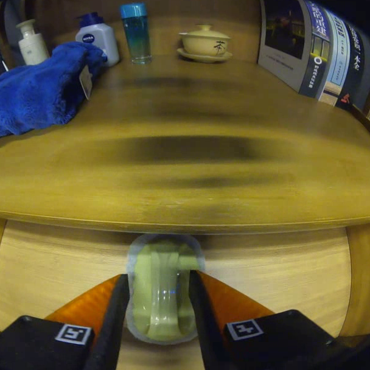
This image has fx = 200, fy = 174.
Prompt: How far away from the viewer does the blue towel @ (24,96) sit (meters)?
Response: Maybe 0.106 m.

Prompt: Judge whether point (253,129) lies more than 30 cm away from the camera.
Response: No.

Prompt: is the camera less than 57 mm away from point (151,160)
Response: No.

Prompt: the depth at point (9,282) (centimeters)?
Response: 14.8 cm or so.

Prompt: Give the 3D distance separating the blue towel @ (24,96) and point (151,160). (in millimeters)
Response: Straight line: 126 mm.

